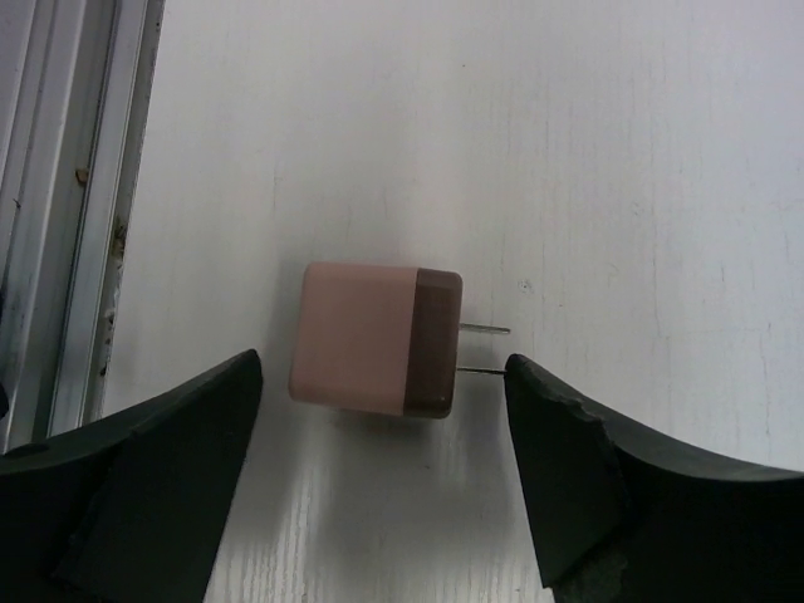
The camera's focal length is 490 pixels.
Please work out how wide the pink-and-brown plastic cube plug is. about 0.043 meters
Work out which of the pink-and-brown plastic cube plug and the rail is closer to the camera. the pink-and-brown plastic cube plug
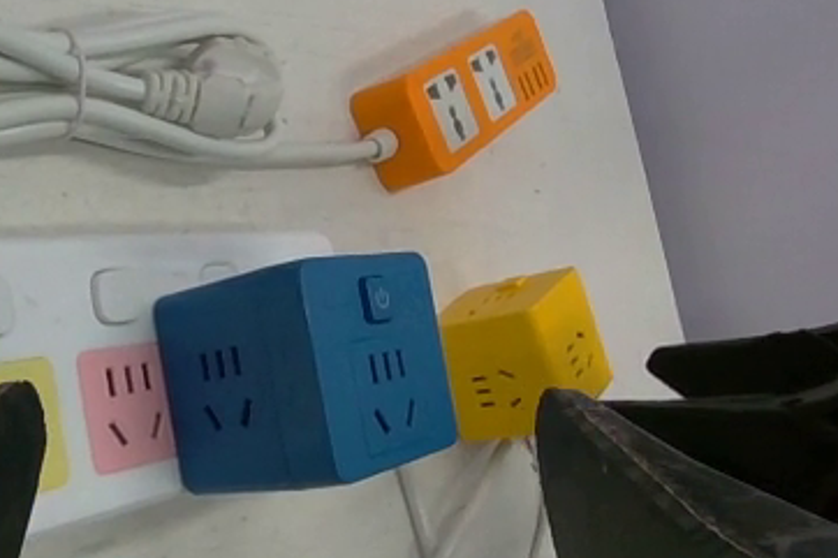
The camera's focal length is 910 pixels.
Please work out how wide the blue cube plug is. about 0.057 meters
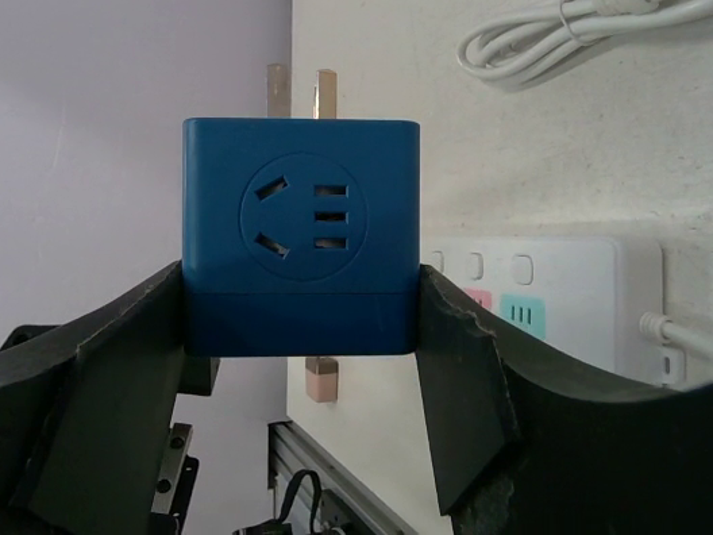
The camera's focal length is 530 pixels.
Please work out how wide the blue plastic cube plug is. about 0.057 meters
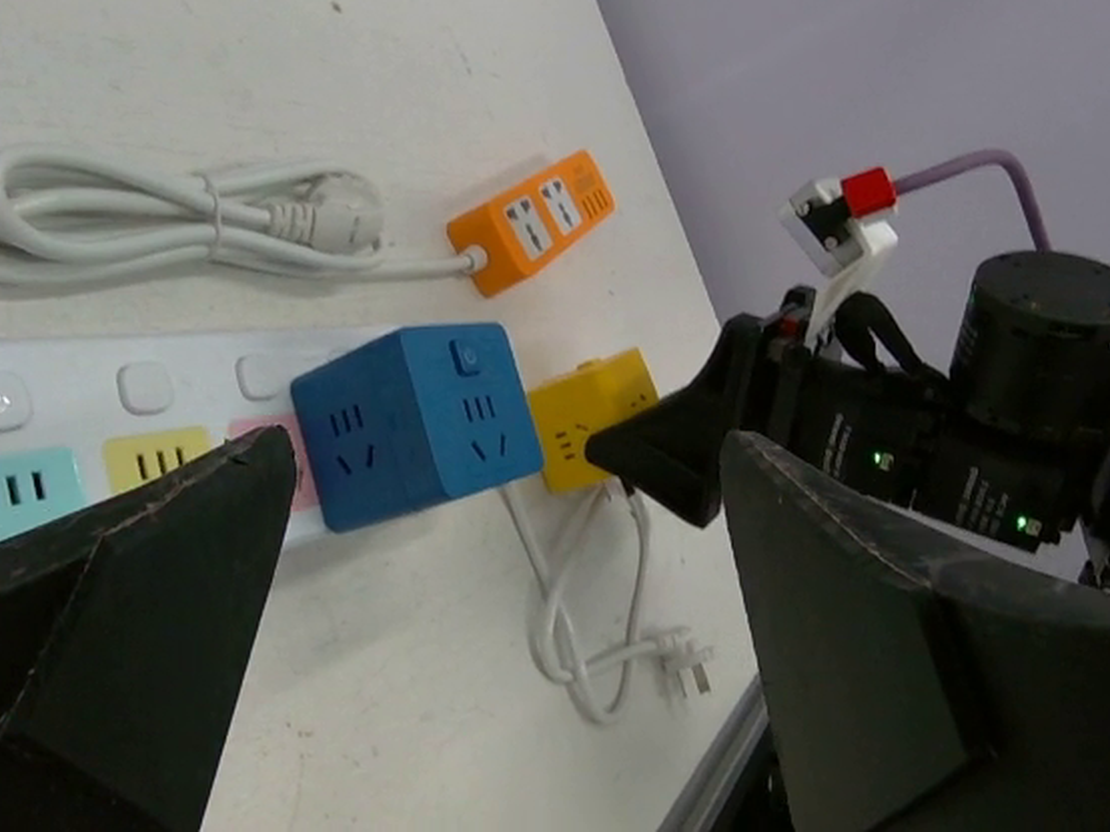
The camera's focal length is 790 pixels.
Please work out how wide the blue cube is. about 0.057 meters
